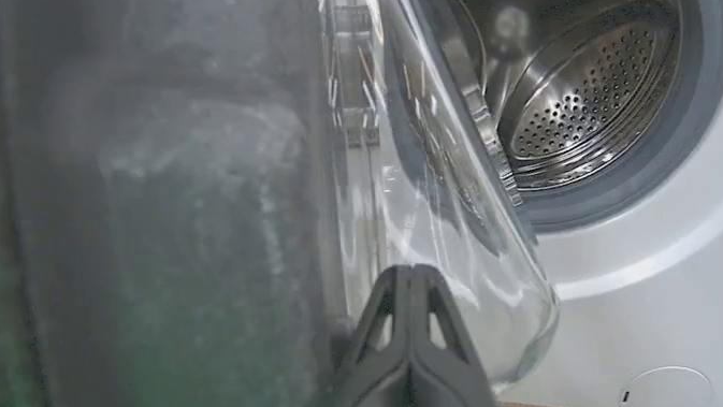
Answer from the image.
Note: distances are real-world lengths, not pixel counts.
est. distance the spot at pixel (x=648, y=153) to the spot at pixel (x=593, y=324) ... 203 mm
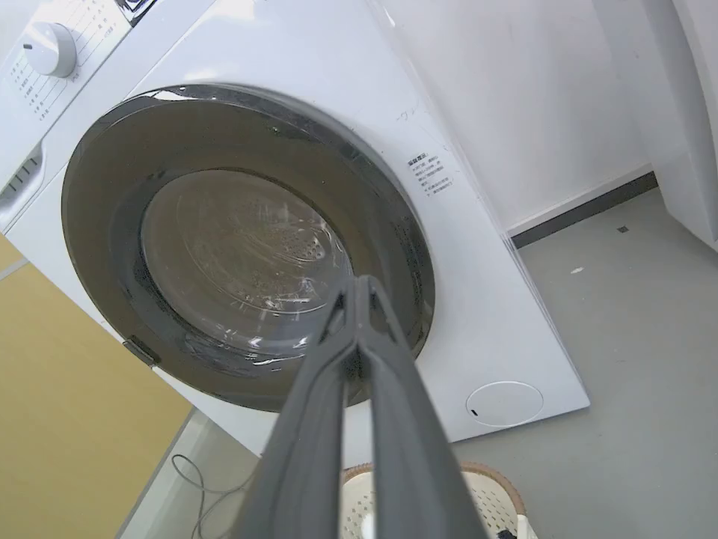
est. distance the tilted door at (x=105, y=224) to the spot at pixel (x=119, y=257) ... 54 mm
